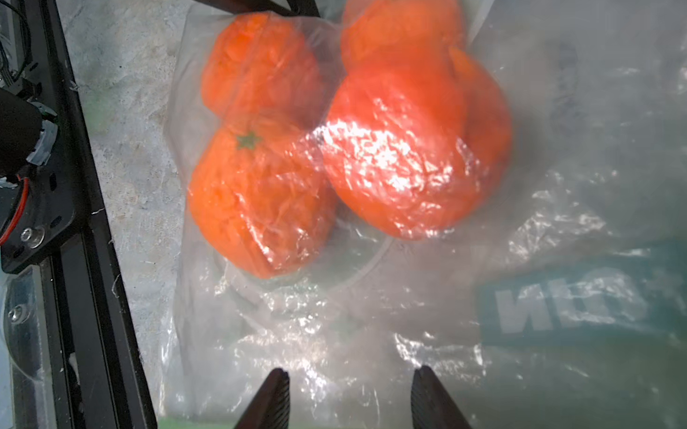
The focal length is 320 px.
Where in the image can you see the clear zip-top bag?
(567, 218)

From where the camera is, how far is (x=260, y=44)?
0.508 ft

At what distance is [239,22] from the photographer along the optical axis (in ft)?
0.545

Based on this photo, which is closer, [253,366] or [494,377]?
[494,377]

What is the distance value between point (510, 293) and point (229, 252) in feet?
0.404

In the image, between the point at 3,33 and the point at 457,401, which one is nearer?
the point at 457,401

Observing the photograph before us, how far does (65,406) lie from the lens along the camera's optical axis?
0.187m

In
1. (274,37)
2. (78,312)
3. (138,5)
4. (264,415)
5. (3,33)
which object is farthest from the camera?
(3,33)

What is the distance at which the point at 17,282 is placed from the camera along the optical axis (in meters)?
0.226

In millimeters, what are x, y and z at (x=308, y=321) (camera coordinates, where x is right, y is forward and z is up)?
(-18, 161, -50)

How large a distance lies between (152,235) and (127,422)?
99 mm

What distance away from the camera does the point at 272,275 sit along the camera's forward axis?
0.138 m

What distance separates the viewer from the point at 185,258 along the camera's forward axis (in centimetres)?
19.6

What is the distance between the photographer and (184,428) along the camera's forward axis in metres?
0.163

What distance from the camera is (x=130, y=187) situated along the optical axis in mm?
227

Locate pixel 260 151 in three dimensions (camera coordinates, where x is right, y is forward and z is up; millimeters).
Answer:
(-34, 131, 25)

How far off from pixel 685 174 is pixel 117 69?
38.5 centimetres

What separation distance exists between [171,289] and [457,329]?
0.535 ft
